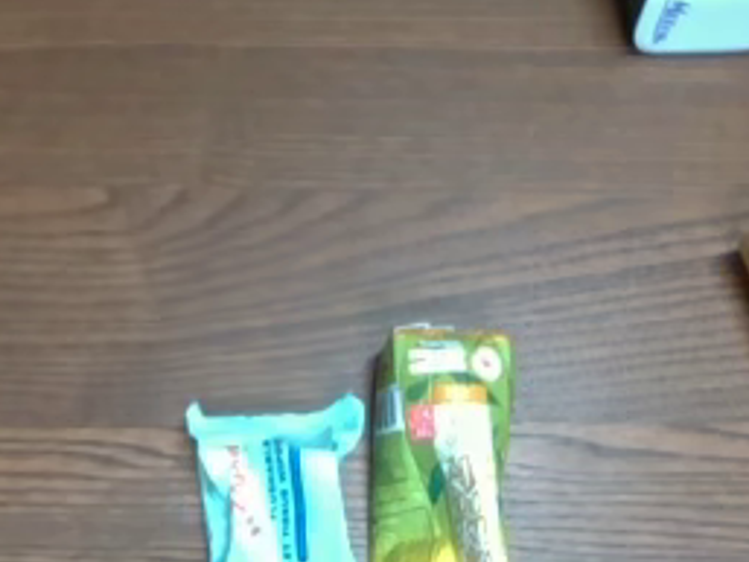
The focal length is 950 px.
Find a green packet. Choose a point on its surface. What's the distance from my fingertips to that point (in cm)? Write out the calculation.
Where the fingertips would meet: pixel (342, 532), depth ≈ 9.5 cm
Green packet: pixel (447, 371), depth ≈ 39.9 cm
Ahead = object depth - fingertip depth = 39.9 - 9.5 = 30.4 cm
Right of the fingertips ≈ 4.1 cm
Down from the fingertips ≈ 3.9 cm
Total distance = √(ahead² + right² + down²) = √(30.4² + 4.1² + 3.9²) = 30.9 cm
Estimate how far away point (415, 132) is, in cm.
50.3
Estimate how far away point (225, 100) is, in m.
0.504
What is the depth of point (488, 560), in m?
0.370
